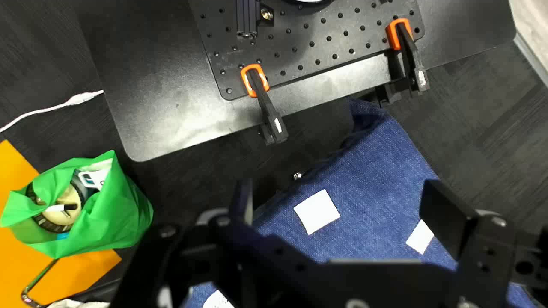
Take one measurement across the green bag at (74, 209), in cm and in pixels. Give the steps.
True size ≈ 29.7 cm
Endpoints: (64, 162), (83, 252)
Apparent size = √((83 - 64)² + (252 - 162)²) = 92 px
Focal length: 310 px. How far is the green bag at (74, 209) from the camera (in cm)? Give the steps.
Distance from the camera = focal length · true size / apparent size = 310 · 29.7 / 92 = 100.1 cm
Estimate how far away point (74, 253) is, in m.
0.994
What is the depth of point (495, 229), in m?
0.109
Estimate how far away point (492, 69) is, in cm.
138.0
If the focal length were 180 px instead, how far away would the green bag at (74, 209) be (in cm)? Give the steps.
Distance from the camera = focal length · true size / apparent size = 180 · 29.7 / 92 = 58.1 cm
